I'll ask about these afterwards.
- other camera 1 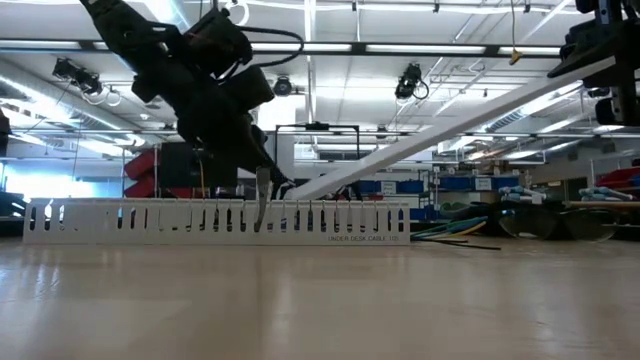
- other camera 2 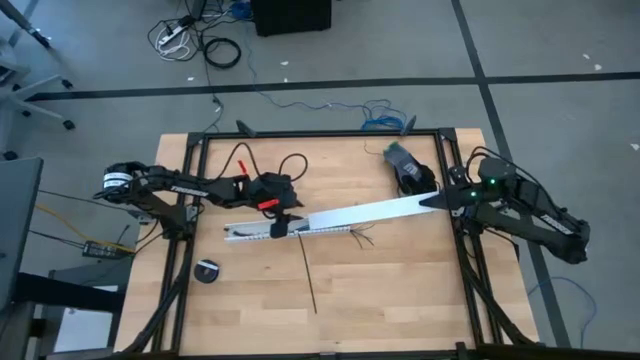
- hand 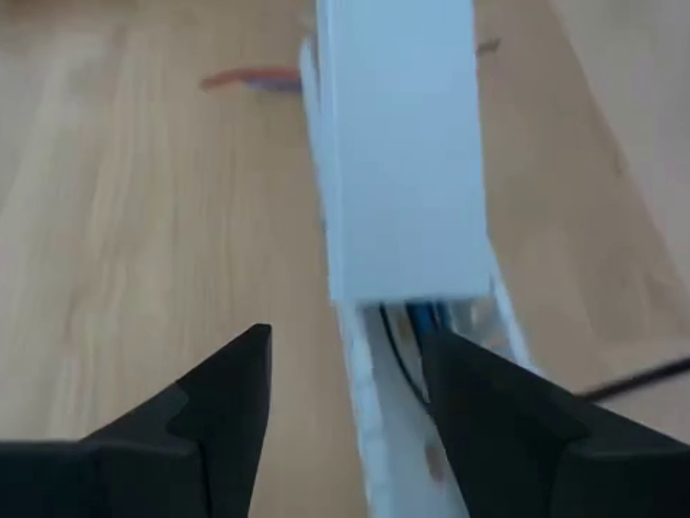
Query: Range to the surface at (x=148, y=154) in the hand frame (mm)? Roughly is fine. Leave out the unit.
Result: 228
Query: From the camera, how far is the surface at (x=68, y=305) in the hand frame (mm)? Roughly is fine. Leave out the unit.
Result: 188
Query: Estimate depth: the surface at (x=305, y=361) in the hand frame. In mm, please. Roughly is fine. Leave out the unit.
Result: 182
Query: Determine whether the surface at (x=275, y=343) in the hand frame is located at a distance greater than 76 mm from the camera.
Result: yes
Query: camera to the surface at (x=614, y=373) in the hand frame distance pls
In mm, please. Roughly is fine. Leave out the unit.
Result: 185
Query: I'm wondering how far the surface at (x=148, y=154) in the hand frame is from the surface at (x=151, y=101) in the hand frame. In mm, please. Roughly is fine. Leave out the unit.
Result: 38
